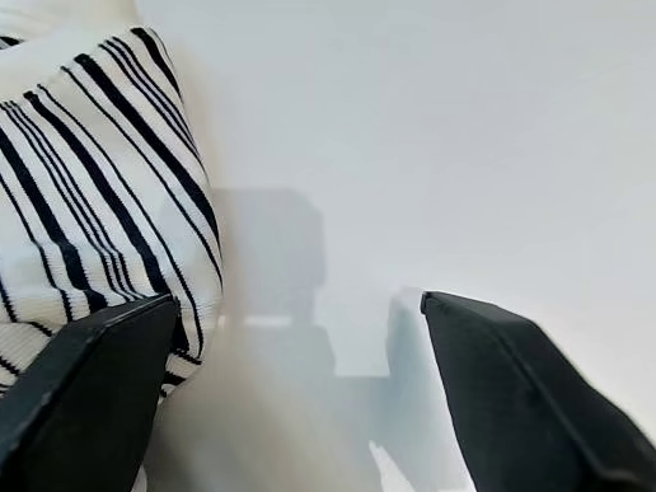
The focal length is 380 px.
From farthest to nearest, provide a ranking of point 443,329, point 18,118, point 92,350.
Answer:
point 18,118
point 443,329
point 92,350

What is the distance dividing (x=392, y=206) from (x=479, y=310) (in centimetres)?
5.6

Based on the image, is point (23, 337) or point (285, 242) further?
point (285, 242)

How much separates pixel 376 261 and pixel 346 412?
0.154ft

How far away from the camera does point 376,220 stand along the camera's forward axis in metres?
0.129

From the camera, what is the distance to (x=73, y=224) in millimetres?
115

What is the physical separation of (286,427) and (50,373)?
6.8 cm

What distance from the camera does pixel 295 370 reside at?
4.43 inches

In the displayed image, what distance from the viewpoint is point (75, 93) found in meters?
0.136

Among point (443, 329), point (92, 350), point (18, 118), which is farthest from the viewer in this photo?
point (18, 118)

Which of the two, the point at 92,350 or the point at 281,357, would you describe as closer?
the point at 92,350

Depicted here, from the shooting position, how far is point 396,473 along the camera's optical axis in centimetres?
10.3

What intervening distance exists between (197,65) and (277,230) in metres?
0.071

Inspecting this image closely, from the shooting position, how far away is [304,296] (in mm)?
120

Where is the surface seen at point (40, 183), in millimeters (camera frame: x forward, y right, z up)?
(121, -92, 20)

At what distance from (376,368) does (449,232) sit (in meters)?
0.050

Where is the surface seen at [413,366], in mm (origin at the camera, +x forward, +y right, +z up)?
(113, 25, -36)

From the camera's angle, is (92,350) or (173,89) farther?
(173,89)

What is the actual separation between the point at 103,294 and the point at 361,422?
0.081 m

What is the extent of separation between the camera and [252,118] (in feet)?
0.460

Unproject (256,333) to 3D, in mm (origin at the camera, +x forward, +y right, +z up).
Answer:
(116, -22, -27)

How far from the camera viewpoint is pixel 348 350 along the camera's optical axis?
0.115 m

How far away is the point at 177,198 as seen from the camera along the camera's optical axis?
0.409ft
